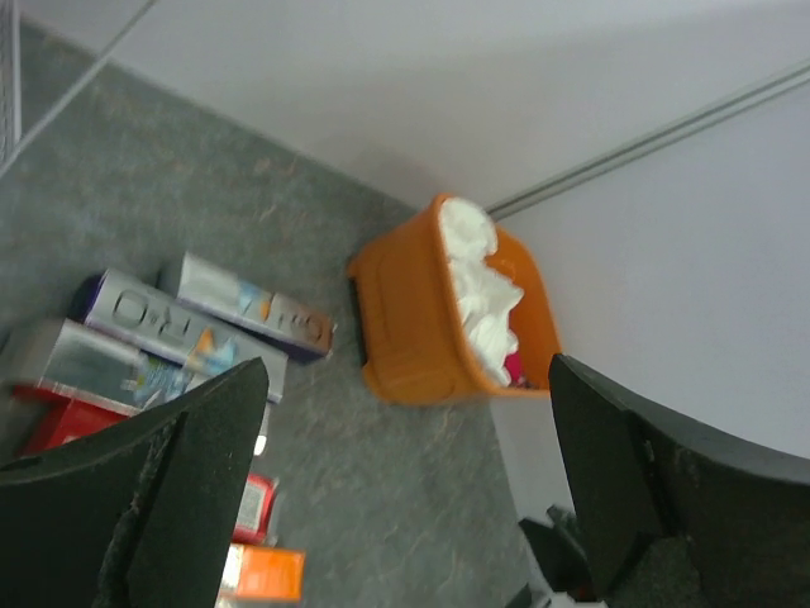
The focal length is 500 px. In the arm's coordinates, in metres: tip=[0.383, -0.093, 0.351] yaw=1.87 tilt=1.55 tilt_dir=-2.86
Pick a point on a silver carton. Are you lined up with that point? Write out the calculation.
Silver carton: at (299, 329)
Spot straight below the gripper: left of the image
Offset right in the image ≈ 0.167 m
Offset up in the image ≈ 0.231 m
Image right, in the arm's axes = (cos(yaw), sin(yaw)) = (cos(1.87), sin(1.87)) = (-0.295, 0.956)
Image up, in the arm's axes = (-sin(yaw), cos(yaw)) = (-0.956, -0.295)
Move = offset right * image right + offset up * image up = 0.167 * (-0.295, 0.956) + 0.231 * (-0.956, -0.295) = (-0.270, 0.092) m
Target = tip + move = (0.383, -0.093) + (-0.270, 0.092) = (0.113, -0.001) m
Distance to move = sqrt((-0.270)^2 + 0.092^2) = 0.285 m
Lined up (within 0.02 m)? 0.285 >= 0.02, so no
